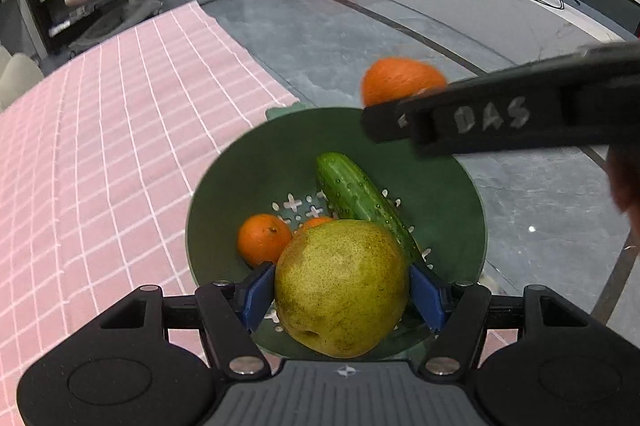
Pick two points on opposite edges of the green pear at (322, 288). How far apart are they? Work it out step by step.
Physical span: about 5.4 cm
Opposite edges: (274, 288), (408, 288)
Span in the image = 408 - 274 = 134 px
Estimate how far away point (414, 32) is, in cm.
133.2
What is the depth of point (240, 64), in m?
0.45
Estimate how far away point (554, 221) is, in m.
0.75
